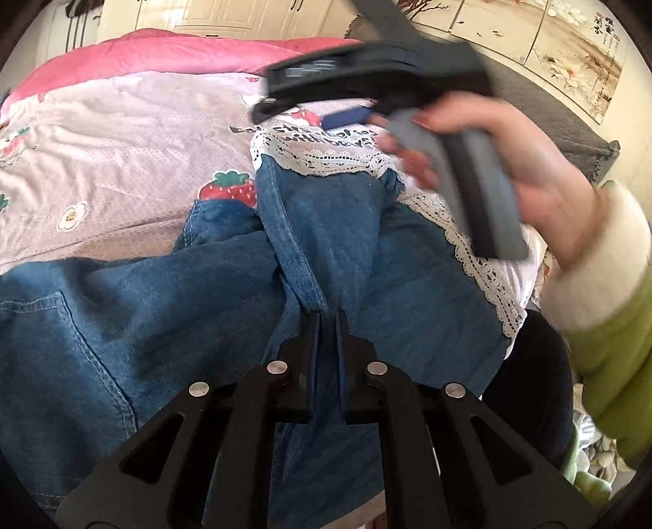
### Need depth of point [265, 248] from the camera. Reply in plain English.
Maybe 0.142 meters.

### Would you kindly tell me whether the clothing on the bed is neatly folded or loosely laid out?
It is loosely laid out and rumpled.

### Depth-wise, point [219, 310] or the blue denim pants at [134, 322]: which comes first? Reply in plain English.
I'd say the blue denim pants at [134, 322].

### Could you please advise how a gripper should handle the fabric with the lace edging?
Pinch a fold of the sturdy blue fabric gently and avoid pulling on the delicate lace.

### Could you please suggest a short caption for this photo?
Handling denim clothing on a strawberry-patterned bed

